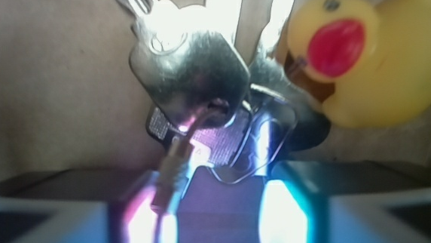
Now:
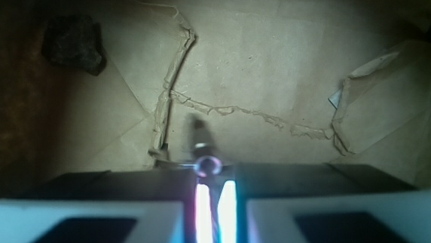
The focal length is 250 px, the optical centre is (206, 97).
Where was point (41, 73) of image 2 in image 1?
out of view
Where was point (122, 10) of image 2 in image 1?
out of view
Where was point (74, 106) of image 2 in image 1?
out of view
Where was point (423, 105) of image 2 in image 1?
out of view
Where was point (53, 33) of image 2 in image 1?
out of view
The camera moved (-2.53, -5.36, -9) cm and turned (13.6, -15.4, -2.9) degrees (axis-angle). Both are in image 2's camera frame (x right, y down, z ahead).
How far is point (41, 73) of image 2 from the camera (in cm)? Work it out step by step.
In image 1: out of view, so can't triangulate
Depth by eye ≈ 16.2 cm
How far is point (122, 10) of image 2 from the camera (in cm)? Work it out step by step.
In image 1: out of view, so can't triangulate
Depth by eye ≈ 16.0 cm
